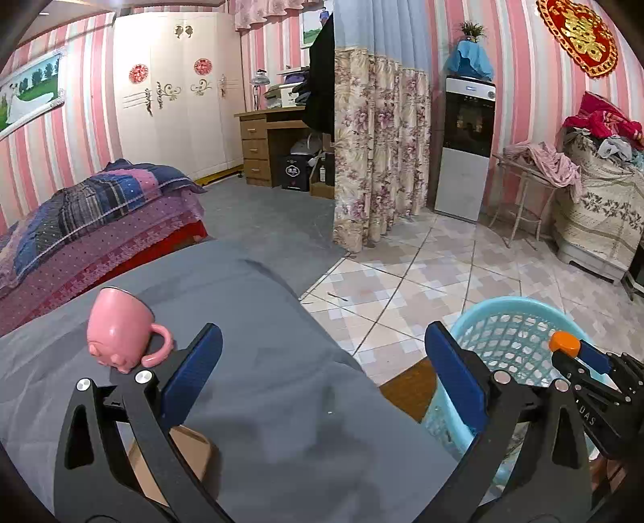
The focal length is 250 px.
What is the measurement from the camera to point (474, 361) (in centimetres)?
7.3

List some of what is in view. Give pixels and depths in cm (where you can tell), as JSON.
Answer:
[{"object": "floral curtain", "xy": [378, 153], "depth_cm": 101.7}, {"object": "water dispenser", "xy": [467, 145]}, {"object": "pink mug", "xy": [120, 332], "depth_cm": 17.6}, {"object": "basket", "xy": [515, 334], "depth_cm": 26.5}, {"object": "cap", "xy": [565, 342]}]

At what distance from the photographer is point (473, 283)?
102.1 cm

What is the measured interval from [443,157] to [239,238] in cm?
145.4

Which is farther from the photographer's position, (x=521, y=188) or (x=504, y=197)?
(x=504, y=197)

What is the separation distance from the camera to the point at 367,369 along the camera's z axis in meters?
0.717

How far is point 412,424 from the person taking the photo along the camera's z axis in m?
0.167

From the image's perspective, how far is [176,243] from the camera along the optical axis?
1085 millimetres

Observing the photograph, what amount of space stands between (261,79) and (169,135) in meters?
1.066

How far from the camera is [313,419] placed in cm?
16.9

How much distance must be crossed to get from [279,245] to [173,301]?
1095 millimetres

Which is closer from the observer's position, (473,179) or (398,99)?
(398,99)

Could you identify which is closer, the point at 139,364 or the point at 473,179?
the point at 139,364

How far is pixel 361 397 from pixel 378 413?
21 mm

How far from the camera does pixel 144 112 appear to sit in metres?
1.603

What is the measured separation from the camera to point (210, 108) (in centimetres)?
219.4

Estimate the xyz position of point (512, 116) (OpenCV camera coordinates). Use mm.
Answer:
(1424, -1049, 1223)

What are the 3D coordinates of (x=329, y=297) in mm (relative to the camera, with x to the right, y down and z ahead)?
(32, 168, 1004)
